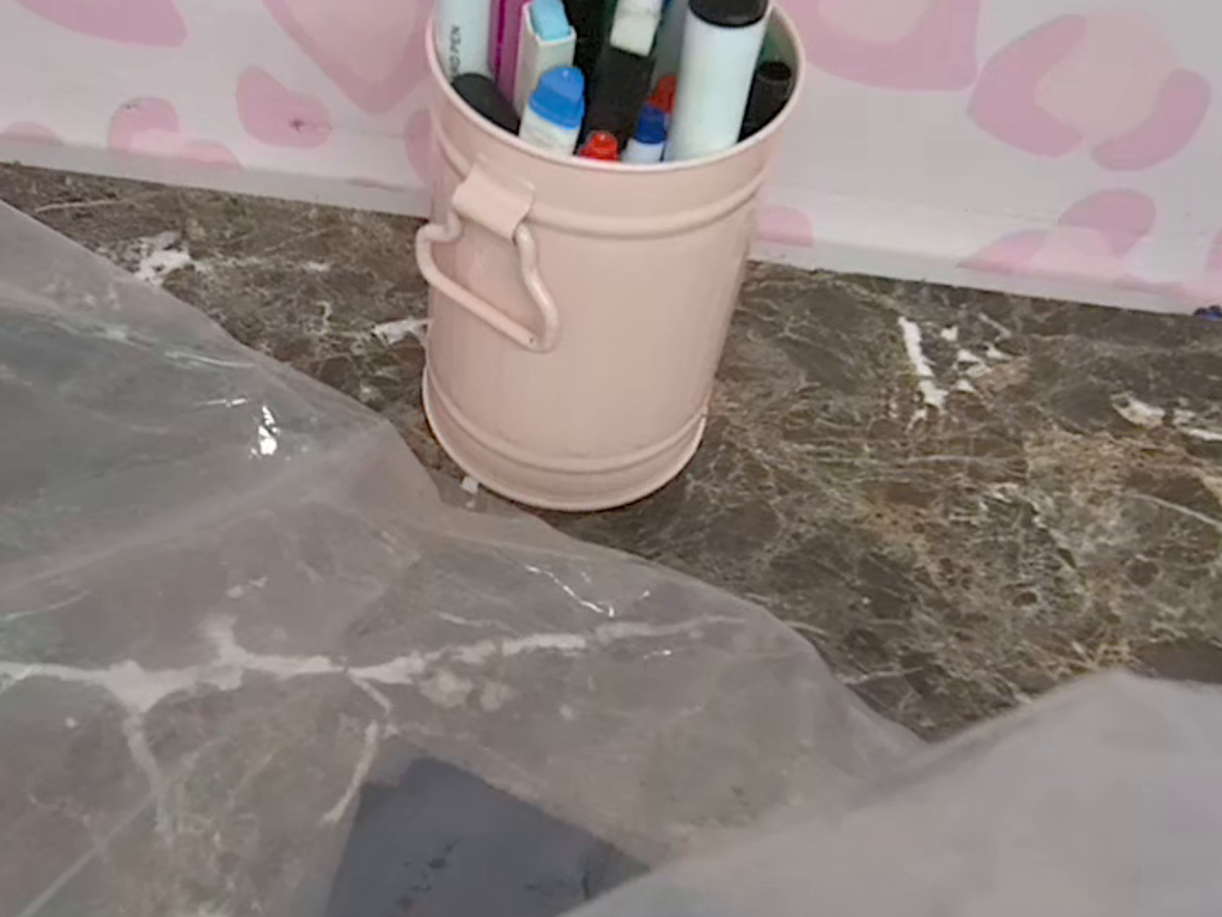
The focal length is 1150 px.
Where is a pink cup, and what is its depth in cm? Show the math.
Position in the image: (582, 263)
Edge pixels: (424, 278), (741, 278)
Apparent span = 741 - 424 = 317 px
Physical span ≈ 8.3 cm
Depth = focal length × physical span / apparent span = 1150 × 8.3 / 317 = 30.1 cm
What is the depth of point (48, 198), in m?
0.422
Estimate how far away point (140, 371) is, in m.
0.376
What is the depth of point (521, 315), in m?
0.294
